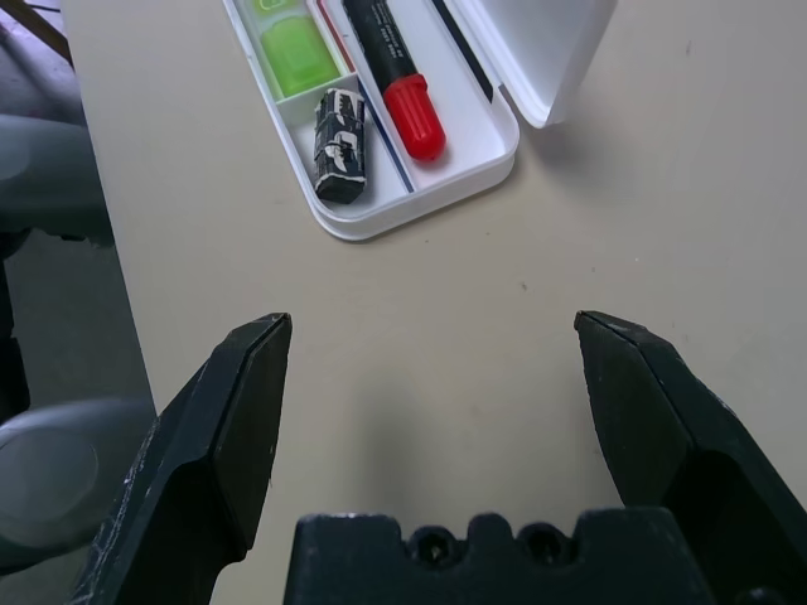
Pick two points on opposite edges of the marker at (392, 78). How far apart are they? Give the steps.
Actual span ≈ 1.7 cm
Opposite edges: (377, 85), (415, 69)
Span in the image = √((415 − 377)² + (85 − 69)²) = 41 px
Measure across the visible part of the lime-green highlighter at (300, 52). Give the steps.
Actual span ≈ 2.5 cm
Opposite edges: (271, 65), (324, 42)
Span in the image = √((324 − 271)² + (65 − 42)²) = 58 px
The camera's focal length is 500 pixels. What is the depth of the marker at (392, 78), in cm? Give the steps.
Distance = focal length × actual span / span in the image = 500 × 1.7 / 41 = 20.7 cm
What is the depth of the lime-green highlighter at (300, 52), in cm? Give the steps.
Distance = focal length × actual span / span in the image = 500 × 2.5 / 58 = 21.6 cm
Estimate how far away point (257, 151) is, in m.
0.21
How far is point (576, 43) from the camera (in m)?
0.16
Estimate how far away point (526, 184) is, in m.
0.20
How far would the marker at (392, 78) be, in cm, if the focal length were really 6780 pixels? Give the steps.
Distance = focal length × actual span / span in the image = 6780 × 1.7 / 41 = 281.1 cm
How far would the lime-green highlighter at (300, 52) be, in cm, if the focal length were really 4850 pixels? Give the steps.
Distance = focal length × actual span / span in the image = 4850 × 2.5 / 58 = 209.1 cm
